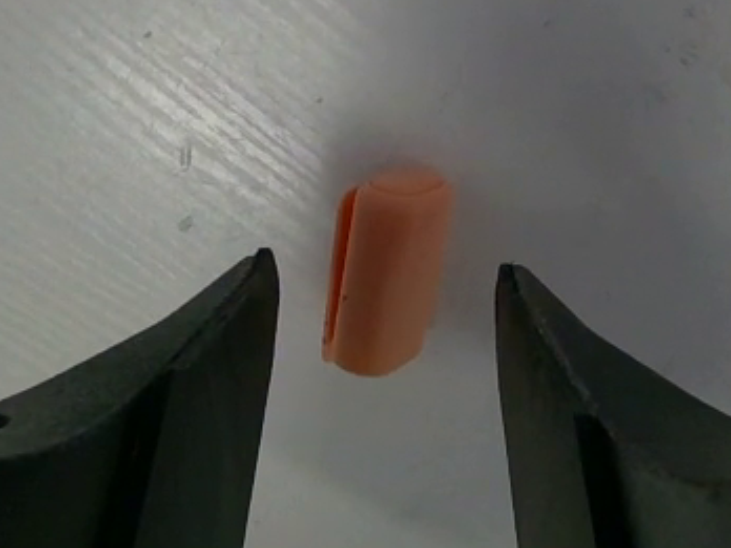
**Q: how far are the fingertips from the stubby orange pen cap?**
Approx. 1.5 cm

